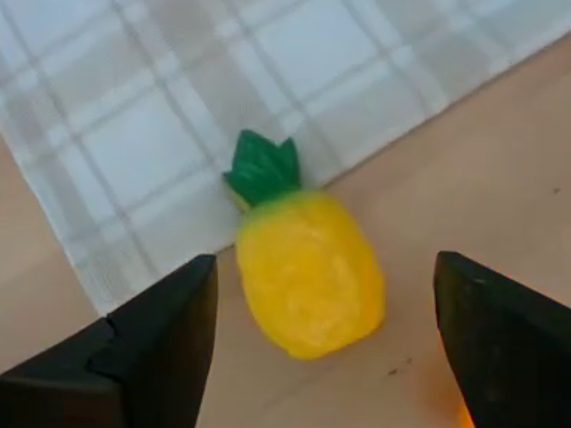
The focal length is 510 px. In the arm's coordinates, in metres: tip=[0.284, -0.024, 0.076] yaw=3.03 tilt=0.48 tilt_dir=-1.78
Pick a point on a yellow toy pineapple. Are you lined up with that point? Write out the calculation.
Yellow toy pineapple: at (313, 280)
Spot straight below the gripper: (292, 268)
Error right in the picture ≈ 0.007 m
Error up in the picture ≈ -0.004 m
Picture right, in the arm's axes = (cos(yaw), sin(yaw)) = (cos(3.03), sin(3.03)) = (-0.994, 0.111)
Picture up, in the arm's axes = (-sin(yaw), cos(yaw)) = (-0.111, -0.994)
Move = error right × picture right + error up × picture up = 0.007 × (-0.994, 0.111) + (-0.004) × (-0.111, -0.994) = (-0.007, 0.005) m
Target = tip + move = (0.284, -0.024) + (-0.007, 0.005) = (0.277, -0.019) m
Length of the move = √((-0.007)² + 0.005²) = 0.009 m
Lined up (within 0.02 m)? 0.009 < 0.02, so yes
